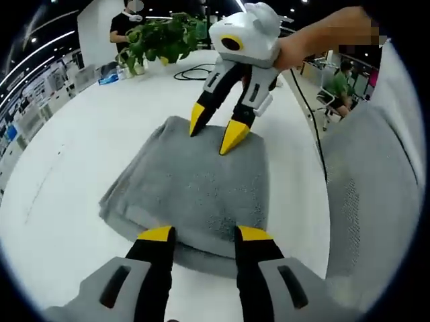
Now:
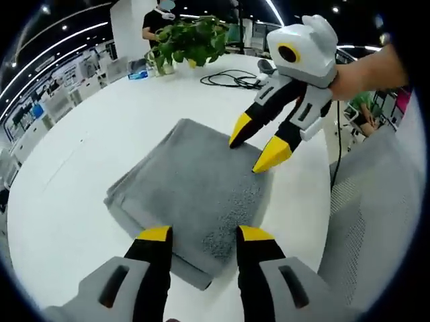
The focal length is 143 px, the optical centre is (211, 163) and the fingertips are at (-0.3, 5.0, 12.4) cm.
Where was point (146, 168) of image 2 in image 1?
[137, 169]
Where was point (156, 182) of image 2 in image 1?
[153, 181]
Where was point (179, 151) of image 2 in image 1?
[171, 145]
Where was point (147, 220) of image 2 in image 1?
[147, 219]
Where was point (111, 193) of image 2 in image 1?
[106, 202]
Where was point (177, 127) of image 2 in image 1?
[168, 124]
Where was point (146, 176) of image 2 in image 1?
[140, 177]
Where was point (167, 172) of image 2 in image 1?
[163, 169]
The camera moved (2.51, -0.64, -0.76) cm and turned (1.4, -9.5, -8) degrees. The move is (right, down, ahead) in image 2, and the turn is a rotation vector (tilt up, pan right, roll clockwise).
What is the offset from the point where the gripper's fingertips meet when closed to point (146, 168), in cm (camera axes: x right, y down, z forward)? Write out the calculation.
Match in image 1: (137, 169)
Lens distortion: small
Without the rotation = (137, 169) rotated by (-1.4, 9.5, 8) degrees = (164, 164)
Disparity in x = 164 - 146 = 18 px
Pixels from centre = 164 - 211 = -47 px
Depth = (focal length * move right - pixels from centre * move ahead) / disparity = (143 * 2.51 - (-47) * (-0.76)) / 18 = (358.93 - 35.72) / 18 = 323.21 / 18 = 18.0 cm
Right of the camera ≈ -8.8 cm
Down from the camera ≈ 0.7 cm
From the fingertips = (right, down, depth) - fingertips = (-8.8, 0.7, 18.0) - (-0.3, 5.0, 12.4) = (-8.5, -4.3, 5.6) cm
If I closed now, would that point be between the fingertips? no
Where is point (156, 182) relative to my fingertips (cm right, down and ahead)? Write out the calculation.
Match in image 1: (153, 181)
Lens distortion: small
Without the rotation = (153, 181) rotated by (-1.4, 9.5, 8) degrees = (177, 177)
Disparity in x = 177 - 156 = 21 px
Pixels from centre = 177 - 211 = -34 px
Depth = (focal length * move right - pixels from centre * move ahead) / disparity = (143 * 2.51 - (-34) * (-0.76)) / 21 = (358.93 - 25.84) / 21 = 333.09 / 21 = 15.9 cm
Right of the camera ≈ -6.5 cm
Down from the camera ≈ 2.2 cm
From the fingertips = (right, down, depth) - fingertips = (-6.5, 2.2, 15.9) - (-0.3, 5.0, 12.4) = (-6.2, -2.8, 3.5) cm
If I closed now, would that point be between the fingertips? no
